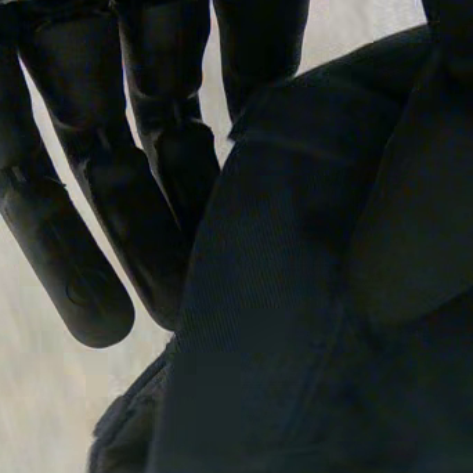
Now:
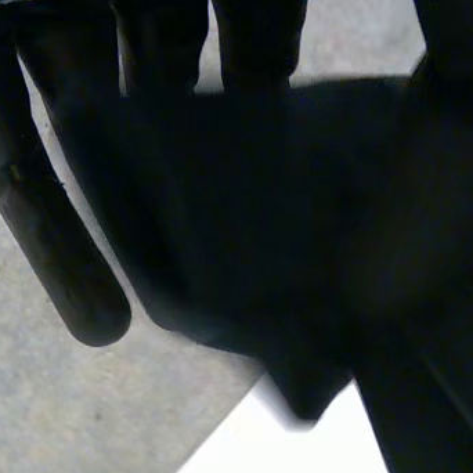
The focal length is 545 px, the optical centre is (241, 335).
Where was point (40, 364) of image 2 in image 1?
[149, 346]
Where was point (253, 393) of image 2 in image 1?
hidden
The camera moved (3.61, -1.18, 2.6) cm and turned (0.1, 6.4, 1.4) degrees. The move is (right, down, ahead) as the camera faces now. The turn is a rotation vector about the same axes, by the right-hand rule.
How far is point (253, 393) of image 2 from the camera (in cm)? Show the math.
Match in image 1: hidden, so can't triangulate
Estimated depth ≈ 57.2 cm
